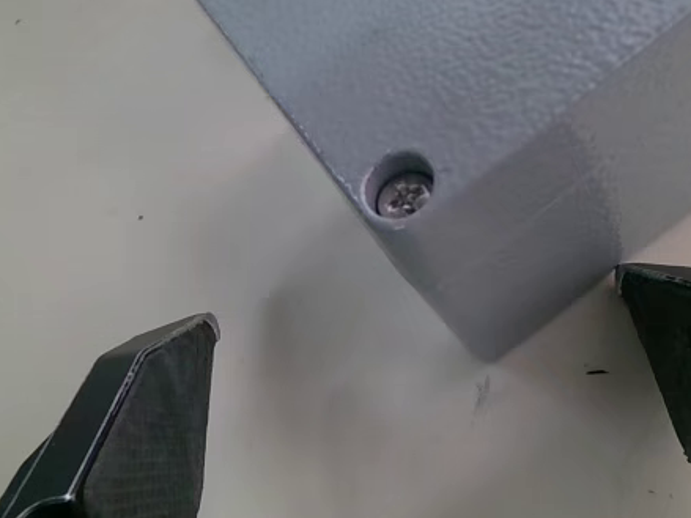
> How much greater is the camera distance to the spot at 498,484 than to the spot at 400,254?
The difference in camera distance, the spot at 498,484 minus the spot at 400,254, is 1.4 inches.
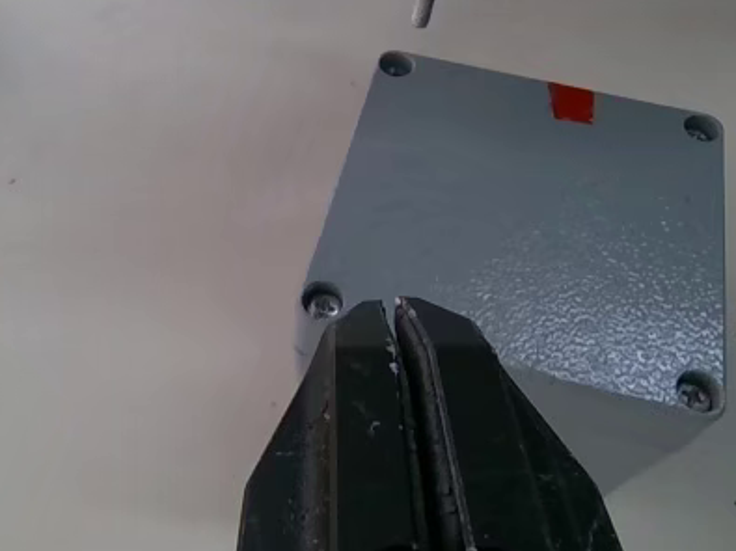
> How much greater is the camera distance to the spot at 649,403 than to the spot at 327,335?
The difference in camera distance, the spot at 649,403 minus the spot at 327,335, is 1.7 inches.
